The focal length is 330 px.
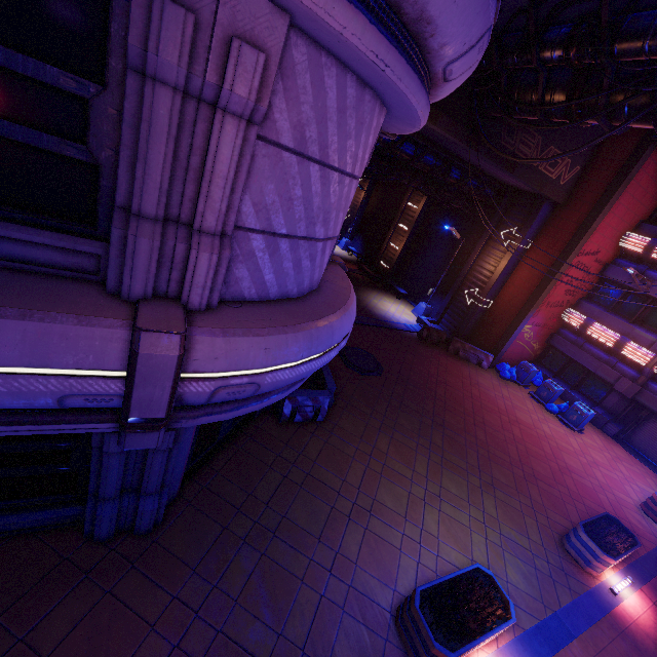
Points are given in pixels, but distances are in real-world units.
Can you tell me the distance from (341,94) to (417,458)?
32.1ft

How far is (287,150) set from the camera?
12.4 ft

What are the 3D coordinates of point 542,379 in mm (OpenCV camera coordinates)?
(13052, 3099, 20031)

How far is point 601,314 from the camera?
18.4m

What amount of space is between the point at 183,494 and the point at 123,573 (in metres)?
1.56

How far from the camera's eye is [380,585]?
6.65 meters

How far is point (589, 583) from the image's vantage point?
866 cm

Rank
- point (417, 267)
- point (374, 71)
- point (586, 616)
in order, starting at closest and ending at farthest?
point (374, 71)
point (586, 616)
point (417, 267)

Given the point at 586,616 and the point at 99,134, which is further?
the point at 586,616

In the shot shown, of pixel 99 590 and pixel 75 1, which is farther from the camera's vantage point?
pixel 99 590

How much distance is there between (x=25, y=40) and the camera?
2.71 m

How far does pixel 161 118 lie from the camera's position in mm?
2963

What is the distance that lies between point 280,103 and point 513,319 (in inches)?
736

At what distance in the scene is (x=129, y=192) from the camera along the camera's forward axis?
3277 millimetres

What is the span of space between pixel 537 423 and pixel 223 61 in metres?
18.1

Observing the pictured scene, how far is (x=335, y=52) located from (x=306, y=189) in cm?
140

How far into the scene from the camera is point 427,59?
3.86 m

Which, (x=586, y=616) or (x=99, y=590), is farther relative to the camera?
(x=586, y=616)

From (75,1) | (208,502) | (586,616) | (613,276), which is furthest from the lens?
(613,276)

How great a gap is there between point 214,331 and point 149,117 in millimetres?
2099

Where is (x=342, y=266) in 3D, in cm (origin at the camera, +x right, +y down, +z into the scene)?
(35, -158, 837)

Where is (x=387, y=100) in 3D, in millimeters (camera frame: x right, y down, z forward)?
(774, -2996, 4309)

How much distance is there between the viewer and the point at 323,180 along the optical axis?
4395 millimetres
